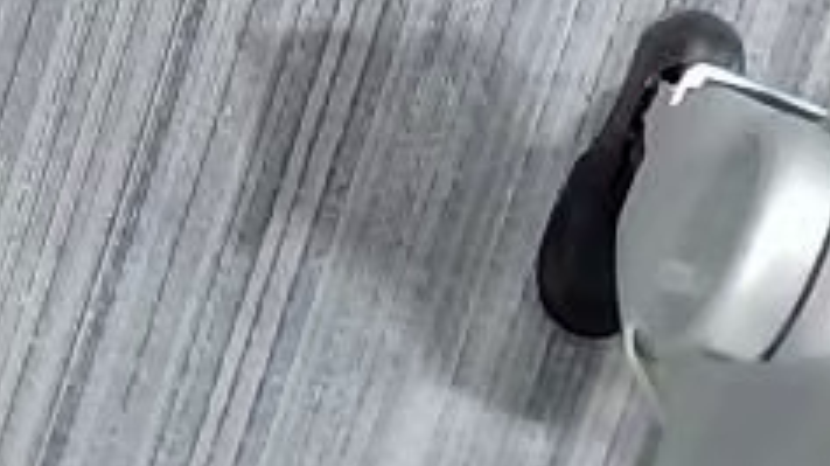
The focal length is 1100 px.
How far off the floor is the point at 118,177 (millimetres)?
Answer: 0
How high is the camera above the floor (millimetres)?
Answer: 567
